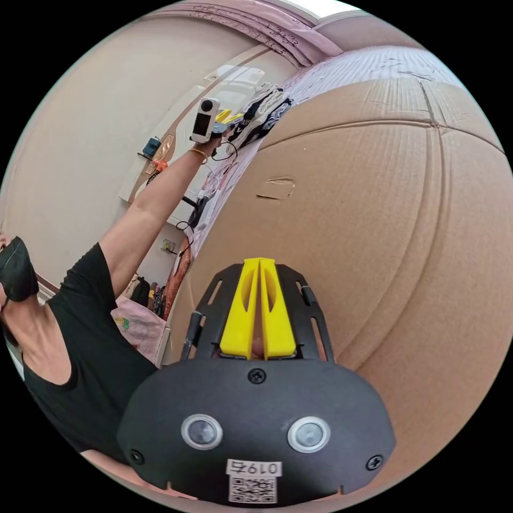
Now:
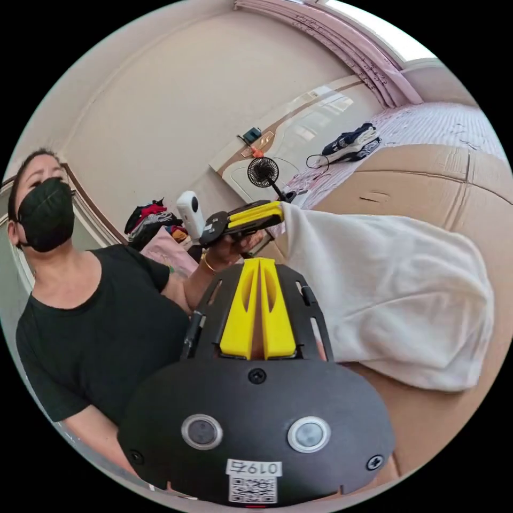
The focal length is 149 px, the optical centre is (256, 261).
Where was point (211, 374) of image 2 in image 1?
on the gripper
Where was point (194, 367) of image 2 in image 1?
on the gripper
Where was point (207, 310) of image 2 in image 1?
on the gripper
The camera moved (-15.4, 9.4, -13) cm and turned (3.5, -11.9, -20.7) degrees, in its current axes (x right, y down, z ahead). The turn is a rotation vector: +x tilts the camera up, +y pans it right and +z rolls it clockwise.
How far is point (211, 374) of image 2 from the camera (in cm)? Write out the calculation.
Match in image 1: it moves with the camera, so can't triangulate
Depth by eye: about 4.4 cm
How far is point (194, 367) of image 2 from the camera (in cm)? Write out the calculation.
Match in image 1: it moves with the camera, so can't triangulate
Depth by eye: about 4.5 cm
